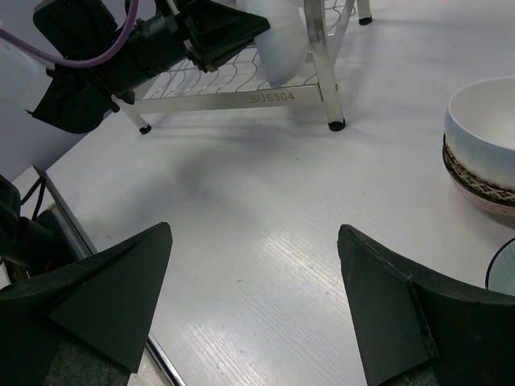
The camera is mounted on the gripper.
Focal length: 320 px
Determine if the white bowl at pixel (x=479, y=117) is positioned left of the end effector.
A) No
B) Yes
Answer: A
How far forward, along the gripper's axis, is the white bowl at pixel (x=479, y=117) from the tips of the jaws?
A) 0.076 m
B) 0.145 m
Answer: B
